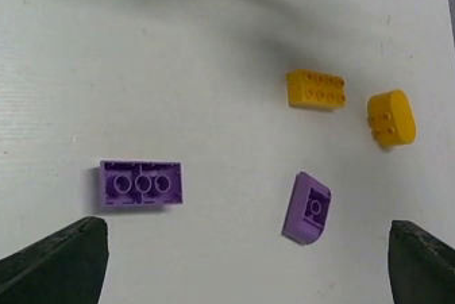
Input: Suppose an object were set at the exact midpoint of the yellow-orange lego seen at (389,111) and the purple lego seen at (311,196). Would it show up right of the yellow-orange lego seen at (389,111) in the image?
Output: no
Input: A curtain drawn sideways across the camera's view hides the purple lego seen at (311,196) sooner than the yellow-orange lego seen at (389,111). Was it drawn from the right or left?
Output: left
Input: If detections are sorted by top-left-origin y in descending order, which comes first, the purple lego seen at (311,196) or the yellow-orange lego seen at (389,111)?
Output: the purple lego
